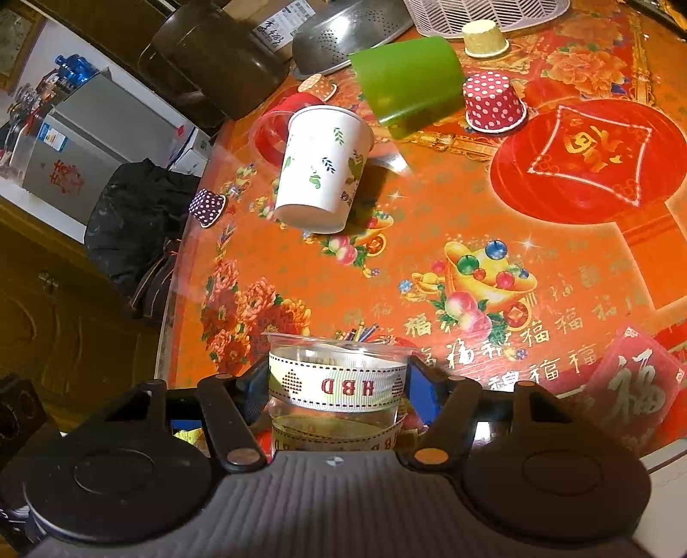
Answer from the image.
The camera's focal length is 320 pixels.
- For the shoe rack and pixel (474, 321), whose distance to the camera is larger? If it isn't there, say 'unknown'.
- unknown
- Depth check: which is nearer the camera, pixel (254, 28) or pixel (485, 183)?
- Should be pixel (485, 183).
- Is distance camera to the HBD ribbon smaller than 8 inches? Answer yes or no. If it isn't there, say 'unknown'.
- yes
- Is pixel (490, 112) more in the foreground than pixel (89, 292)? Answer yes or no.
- yes
